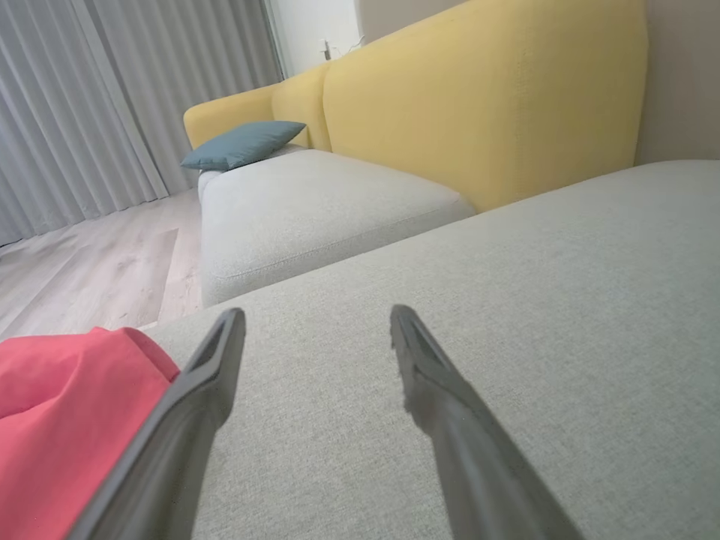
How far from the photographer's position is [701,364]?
0.821 feet

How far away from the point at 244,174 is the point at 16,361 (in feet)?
3.875

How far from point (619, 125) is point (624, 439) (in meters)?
0.717

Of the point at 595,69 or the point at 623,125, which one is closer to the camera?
the point at 595,69

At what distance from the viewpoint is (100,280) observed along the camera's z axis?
1676 millimetres

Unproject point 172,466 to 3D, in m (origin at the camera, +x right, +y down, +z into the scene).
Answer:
(-0.032, 0.034, 0.058)

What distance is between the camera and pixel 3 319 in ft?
4.812

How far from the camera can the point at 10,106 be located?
2.683m

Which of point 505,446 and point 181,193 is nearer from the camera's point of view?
point 505,446

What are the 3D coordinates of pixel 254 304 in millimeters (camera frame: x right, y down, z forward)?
(-127, 42, 430)

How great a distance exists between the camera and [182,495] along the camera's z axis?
0.059 meters

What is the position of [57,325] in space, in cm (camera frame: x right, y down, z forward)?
(-122.0, 22.0, 131.9)

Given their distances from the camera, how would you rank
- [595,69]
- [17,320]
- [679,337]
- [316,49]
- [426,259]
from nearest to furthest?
[679,337], [426,259], [595,69], [17,320], [316,49]

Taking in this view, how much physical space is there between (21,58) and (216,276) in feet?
12.009

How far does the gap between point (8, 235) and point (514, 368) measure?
171.93 inches

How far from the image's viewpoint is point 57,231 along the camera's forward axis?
9.917ft

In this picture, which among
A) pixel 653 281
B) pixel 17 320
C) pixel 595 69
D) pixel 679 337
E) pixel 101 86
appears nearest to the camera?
pixel 679 337

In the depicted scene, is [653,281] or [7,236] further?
[7,236]

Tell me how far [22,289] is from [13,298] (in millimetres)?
121

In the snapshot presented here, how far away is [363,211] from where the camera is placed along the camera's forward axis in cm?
72.6

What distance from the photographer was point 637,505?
0.188m

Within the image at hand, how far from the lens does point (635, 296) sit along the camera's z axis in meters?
0.316

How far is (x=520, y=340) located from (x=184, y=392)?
10.77 inches
